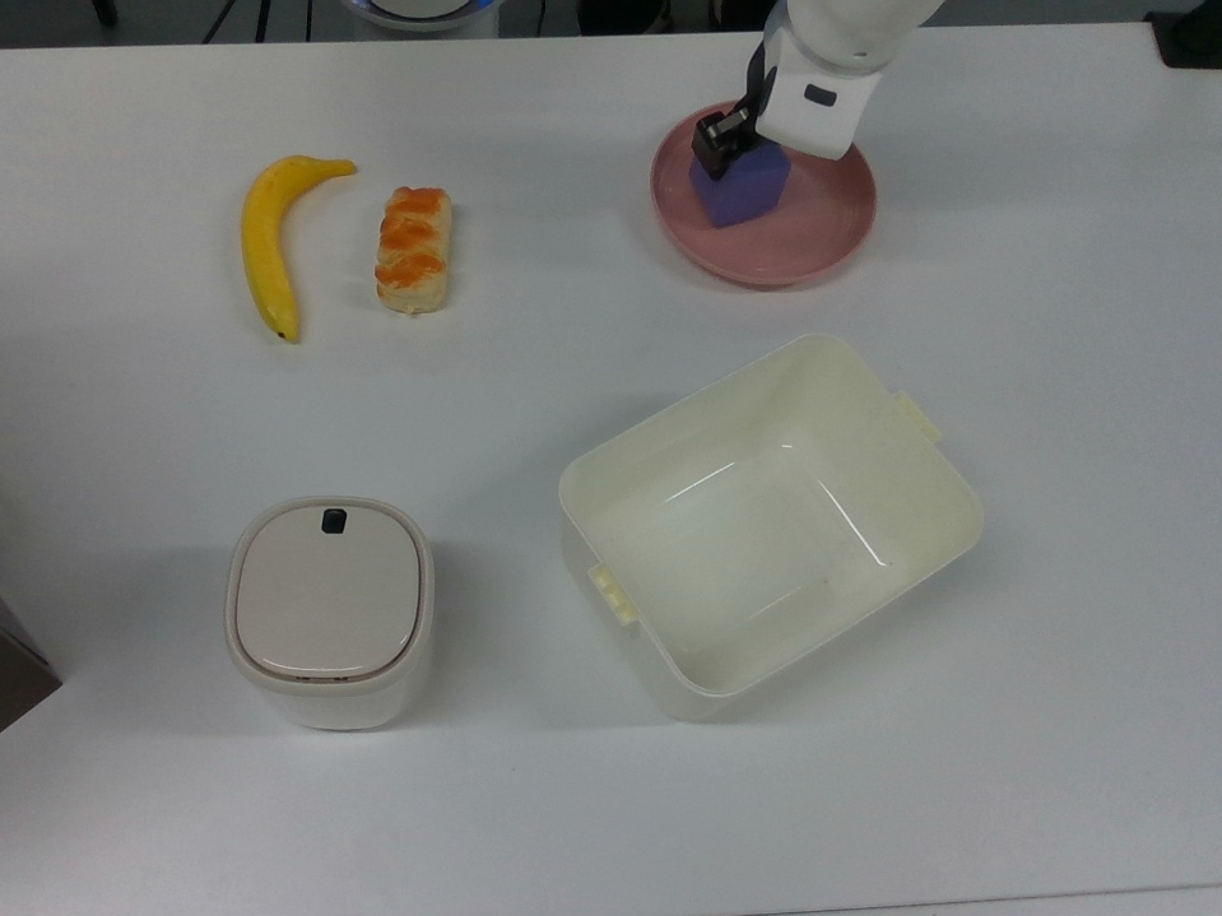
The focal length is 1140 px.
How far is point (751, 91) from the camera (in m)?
0.847
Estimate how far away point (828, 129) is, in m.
0.767
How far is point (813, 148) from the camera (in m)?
0.774
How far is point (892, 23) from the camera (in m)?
0.700
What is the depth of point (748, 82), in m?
0.847
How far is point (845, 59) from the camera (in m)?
0.746
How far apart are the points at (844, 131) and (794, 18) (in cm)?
8.2
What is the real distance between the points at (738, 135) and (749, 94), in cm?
6.4
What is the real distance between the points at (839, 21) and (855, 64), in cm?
4.1
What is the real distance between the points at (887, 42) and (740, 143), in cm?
18.6
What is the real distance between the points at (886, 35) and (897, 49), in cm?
4.0
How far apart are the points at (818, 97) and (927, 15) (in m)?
0.085
